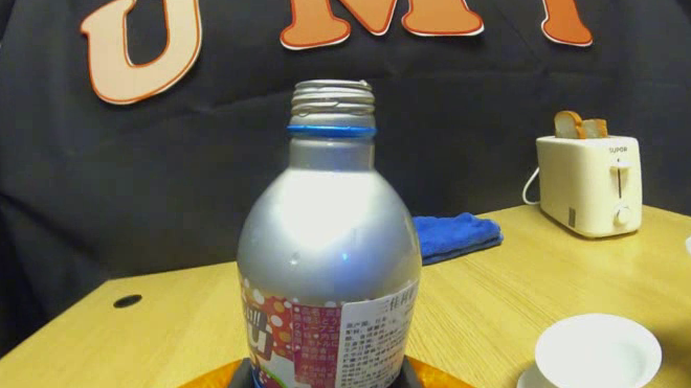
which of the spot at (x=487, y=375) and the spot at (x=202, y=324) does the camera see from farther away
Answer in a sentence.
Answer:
Between the spot at (x=202, y=324) and the spot at (x=487, y=375), the one that lies farther from the camera is the spot at (x=202, y=324).
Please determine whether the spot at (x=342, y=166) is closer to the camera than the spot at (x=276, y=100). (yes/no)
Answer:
yes
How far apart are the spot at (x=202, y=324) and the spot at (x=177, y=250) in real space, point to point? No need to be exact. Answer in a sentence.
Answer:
Between the spot at (x=202, y=324) and the spot at (x=177, y=250), the distance is 11 inches.
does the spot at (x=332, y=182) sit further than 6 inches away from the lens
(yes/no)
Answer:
no
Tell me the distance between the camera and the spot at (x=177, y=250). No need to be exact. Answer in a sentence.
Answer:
The image puts the spot at (x=177, y=250) at a depth of 23 inches.
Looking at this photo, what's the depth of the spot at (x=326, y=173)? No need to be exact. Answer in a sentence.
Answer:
The spot at (x=326, y=173) lies at roughly 4 inches from the camera.
